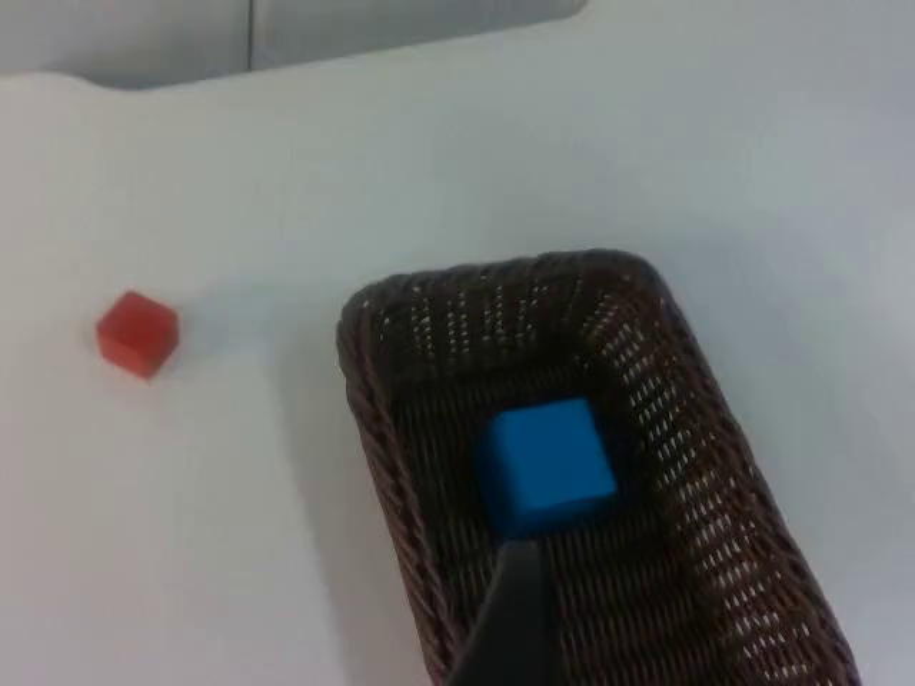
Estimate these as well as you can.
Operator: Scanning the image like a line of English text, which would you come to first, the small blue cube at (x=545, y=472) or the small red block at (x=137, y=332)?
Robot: the small red block
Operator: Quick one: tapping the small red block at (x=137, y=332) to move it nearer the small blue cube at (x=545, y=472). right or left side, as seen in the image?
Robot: left
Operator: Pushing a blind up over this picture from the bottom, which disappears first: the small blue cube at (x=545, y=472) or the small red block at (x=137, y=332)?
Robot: the small blue cube
